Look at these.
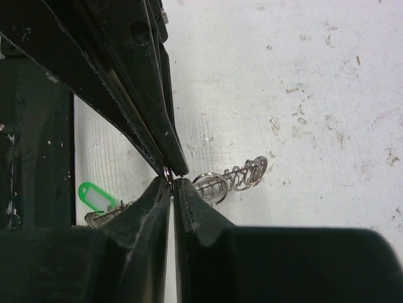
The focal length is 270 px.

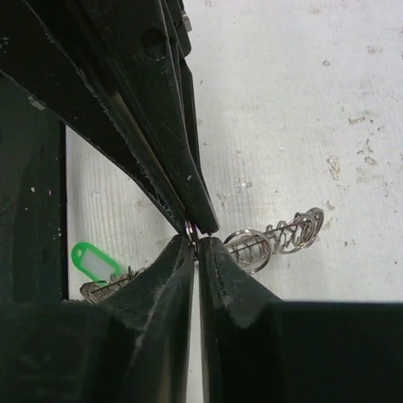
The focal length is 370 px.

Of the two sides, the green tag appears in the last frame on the left.
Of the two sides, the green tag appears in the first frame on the left.
